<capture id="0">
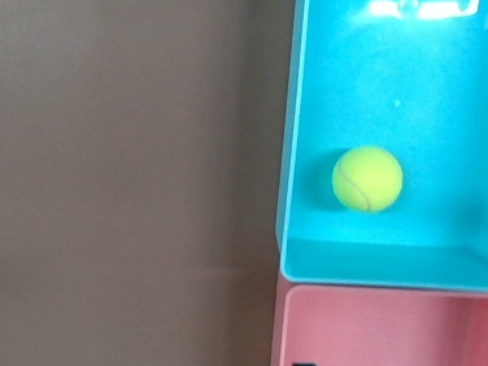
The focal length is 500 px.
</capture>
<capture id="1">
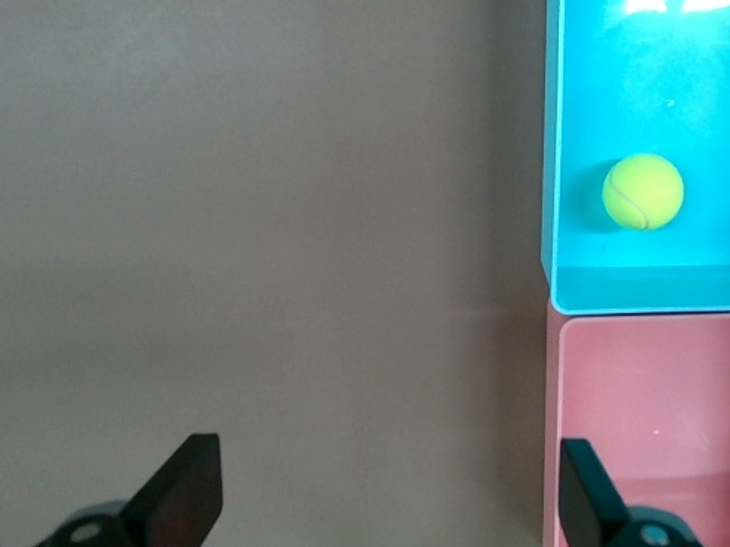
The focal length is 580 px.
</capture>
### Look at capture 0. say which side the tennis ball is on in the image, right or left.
Right

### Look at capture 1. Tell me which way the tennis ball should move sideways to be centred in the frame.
Left

